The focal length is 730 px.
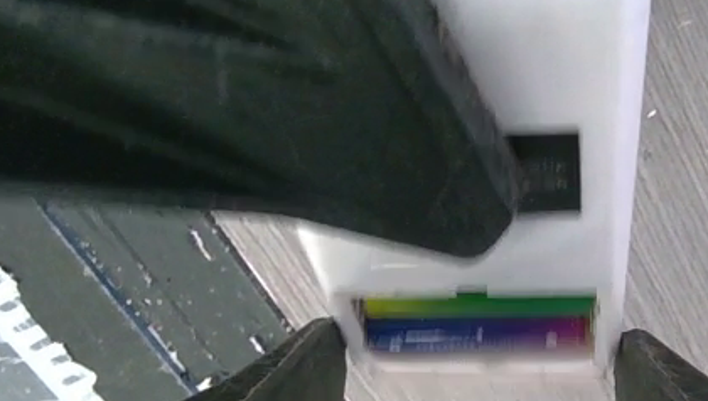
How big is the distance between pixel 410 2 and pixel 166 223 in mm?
259

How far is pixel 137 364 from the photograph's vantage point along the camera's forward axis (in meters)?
0.35

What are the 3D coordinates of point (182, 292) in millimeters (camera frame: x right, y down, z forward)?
(-71, 40, 330)

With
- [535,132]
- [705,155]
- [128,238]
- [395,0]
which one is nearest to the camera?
[395,0]

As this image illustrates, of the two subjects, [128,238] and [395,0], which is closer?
[395,0]

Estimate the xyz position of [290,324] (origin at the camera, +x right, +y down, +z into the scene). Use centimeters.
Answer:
(-2.6, 5.4, 32.3)

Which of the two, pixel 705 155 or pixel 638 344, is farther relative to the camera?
pixel 705 155

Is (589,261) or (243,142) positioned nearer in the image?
(243,142)

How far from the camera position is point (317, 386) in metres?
0.12

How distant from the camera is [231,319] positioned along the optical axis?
329mm

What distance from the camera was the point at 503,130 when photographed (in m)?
0.09

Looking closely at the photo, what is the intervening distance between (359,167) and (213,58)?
0.065 ft

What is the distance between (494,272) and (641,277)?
0.18 metres

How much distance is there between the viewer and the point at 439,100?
79mm

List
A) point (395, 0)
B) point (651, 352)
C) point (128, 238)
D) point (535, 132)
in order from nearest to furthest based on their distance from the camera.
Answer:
point (395, 0)
point (535, 132)
point (651, 352)
point (128, 238)

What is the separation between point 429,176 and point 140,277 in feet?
0.88

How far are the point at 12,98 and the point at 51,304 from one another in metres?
0.29

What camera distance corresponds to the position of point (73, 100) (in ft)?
0.27

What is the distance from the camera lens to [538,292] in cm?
11.6

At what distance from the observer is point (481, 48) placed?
8.5 centimetres

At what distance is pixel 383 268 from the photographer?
11.8cm

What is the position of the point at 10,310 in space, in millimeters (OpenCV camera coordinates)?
(-150, 50, 356)
